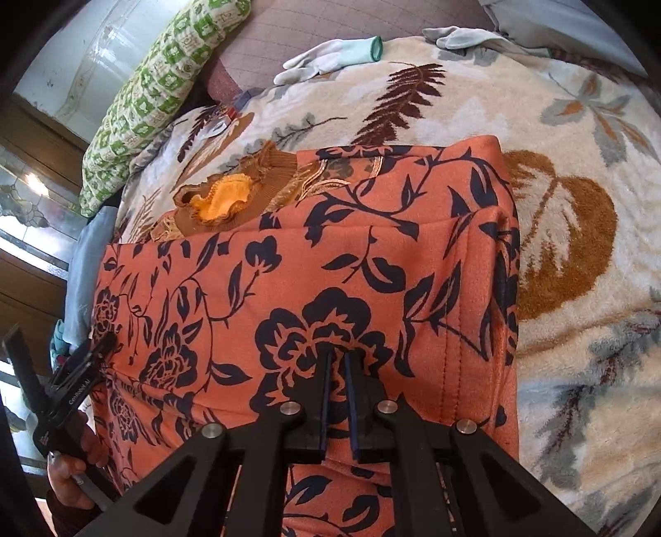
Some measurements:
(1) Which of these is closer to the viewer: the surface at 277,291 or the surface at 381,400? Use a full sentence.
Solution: Weighing the surface at 277,291 against the surface at 381,400 for camera distance, the nearer is the surface at 381,400.
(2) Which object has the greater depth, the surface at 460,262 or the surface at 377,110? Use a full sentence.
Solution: Between the surface at 460,262 and the surface at 377,110, the one lying at greater depth is the surface at 377,110.
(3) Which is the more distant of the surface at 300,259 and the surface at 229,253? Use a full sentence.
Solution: Comparing the surface at 300,259 with the surface at 229,253, the object at greater depth is the surface at 229,253.
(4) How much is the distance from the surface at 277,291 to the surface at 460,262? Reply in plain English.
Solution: Straight-line distance, the surface at 277,291 to the surface at 460,262: 98 millimeters.
